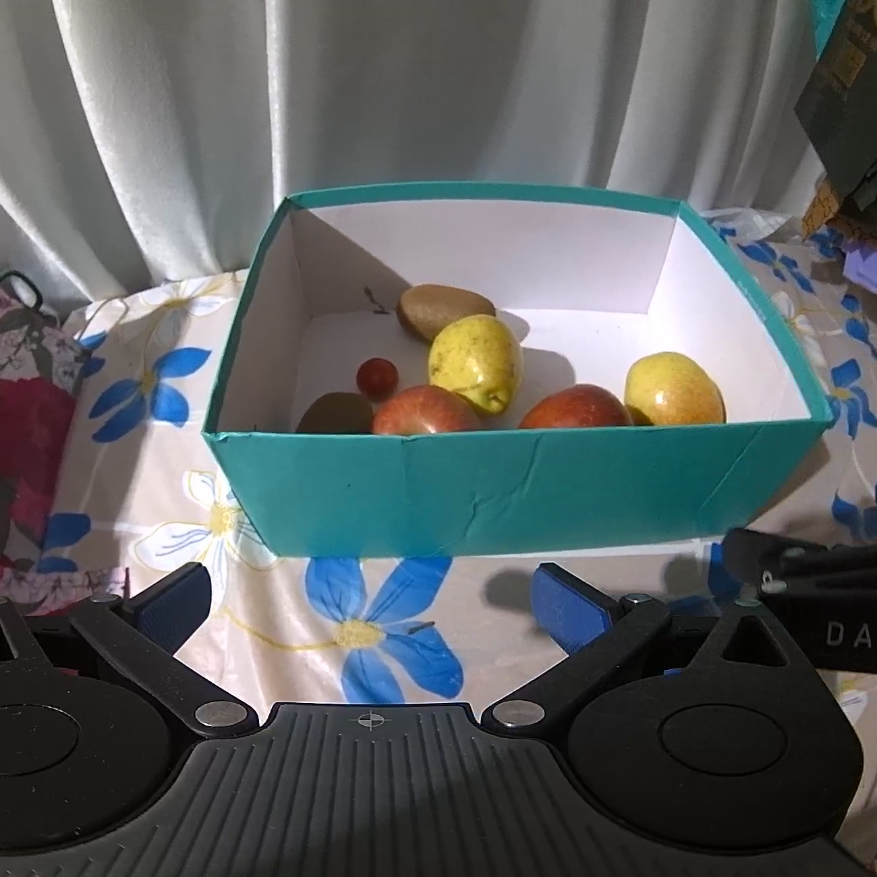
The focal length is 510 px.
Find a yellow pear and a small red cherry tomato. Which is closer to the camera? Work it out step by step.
Yellow pear: pixel (474, 357), depth ≈ 26.7 cm
Small red cherry tomato: pixel (376, 376), depth ≈ 31.9 cm
Compare the depths: 26.7 < 31.9
Answer: yellow pear
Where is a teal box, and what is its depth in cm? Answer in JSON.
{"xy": [598, 281], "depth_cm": 34.4}
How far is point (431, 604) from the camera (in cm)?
24.8
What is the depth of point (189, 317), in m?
0.41
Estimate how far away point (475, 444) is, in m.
0.18
